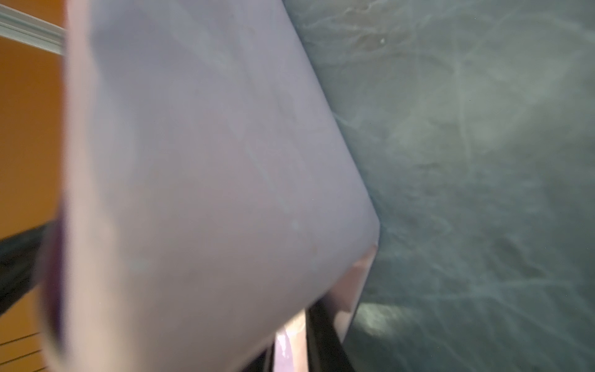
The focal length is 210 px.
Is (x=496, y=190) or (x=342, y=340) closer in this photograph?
(x=496, y=190)

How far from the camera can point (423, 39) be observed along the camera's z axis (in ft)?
0.230

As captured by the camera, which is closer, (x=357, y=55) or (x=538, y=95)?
(x=538, y=95)

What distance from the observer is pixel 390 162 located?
76 mm

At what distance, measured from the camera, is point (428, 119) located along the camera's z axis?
6.9 cm

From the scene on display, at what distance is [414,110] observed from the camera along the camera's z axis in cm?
7.1

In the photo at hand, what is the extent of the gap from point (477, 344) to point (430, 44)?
0.282ft

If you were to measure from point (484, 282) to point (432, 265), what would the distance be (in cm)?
1.2

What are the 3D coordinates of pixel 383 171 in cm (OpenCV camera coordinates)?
(3.4, -0.3, 7.8)

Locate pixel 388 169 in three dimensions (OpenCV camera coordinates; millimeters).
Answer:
(36, -4, 77)

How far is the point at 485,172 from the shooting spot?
0.193 ft

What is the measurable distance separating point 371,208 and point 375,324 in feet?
0.134

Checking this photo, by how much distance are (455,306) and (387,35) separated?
88 millimetres

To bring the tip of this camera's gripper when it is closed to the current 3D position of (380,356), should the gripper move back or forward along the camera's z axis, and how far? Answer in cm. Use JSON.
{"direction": "back", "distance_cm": 1.8}

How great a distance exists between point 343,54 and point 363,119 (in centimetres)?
2.9

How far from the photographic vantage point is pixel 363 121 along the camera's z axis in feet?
0.275

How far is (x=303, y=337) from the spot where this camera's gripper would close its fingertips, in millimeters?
19

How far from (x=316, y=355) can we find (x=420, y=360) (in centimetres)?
3.7

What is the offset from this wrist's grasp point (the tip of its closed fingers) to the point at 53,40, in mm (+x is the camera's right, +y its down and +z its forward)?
(-561, -359, 398)

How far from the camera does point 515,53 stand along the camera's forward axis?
0.055 m

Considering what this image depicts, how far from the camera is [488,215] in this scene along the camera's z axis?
58 millimetres

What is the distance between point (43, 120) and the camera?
1.546 ft

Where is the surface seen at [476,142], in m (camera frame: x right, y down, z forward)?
(0.053, -0.010, 0.060)

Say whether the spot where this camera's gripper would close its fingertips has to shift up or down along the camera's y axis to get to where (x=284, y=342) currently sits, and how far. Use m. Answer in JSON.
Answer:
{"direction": "down", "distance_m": 0.025}

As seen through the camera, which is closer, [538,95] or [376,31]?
[538,95]
